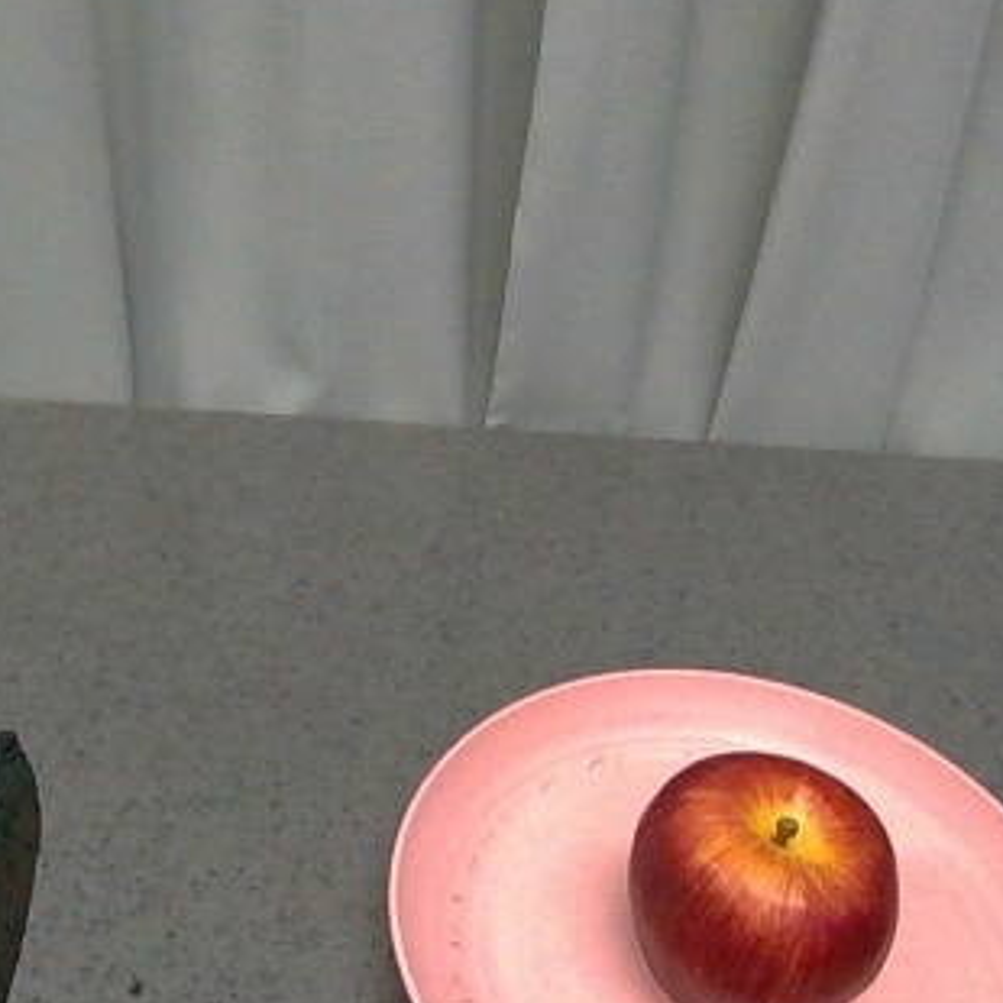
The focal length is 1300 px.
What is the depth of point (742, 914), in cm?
36.5
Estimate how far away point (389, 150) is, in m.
0.64
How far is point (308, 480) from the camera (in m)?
0.67
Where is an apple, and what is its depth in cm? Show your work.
Pixel: (758, 868)
Edges: (634, 832), (886, 958)
Size in the image = sqrt((886 - 634)**2 + (958 - 832)**2) = 282 px
Real size ~ 8.0 cm
Depth = focal length * real size / size in the image = 1300 * 8.0 / 282 = 36.9 cm
